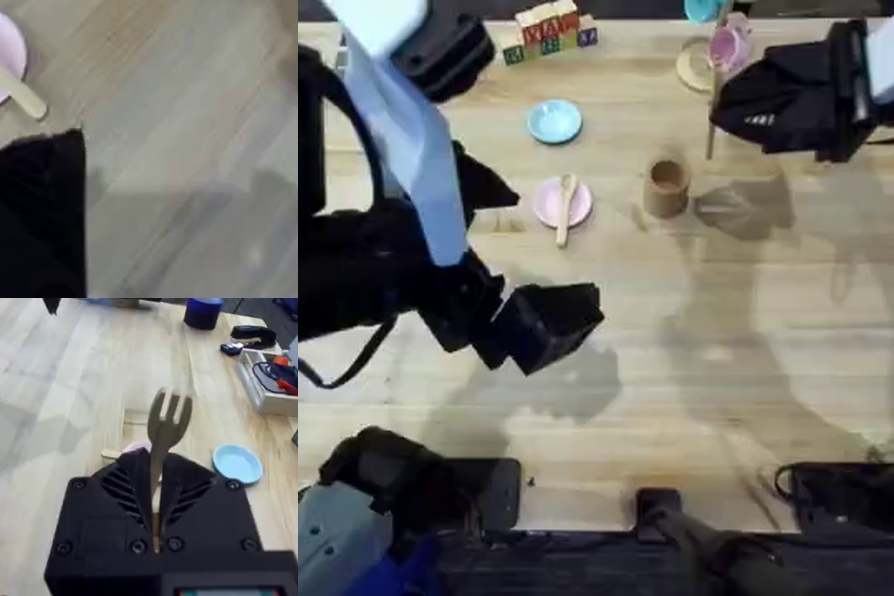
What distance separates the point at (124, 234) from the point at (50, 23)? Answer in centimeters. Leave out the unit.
16.2
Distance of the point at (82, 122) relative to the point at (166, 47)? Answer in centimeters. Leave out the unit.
8.2
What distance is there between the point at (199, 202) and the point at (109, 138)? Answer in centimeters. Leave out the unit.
7.5
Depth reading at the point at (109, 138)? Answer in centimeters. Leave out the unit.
41.0
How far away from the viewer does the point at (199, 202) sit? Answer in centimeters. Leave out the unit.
40.8
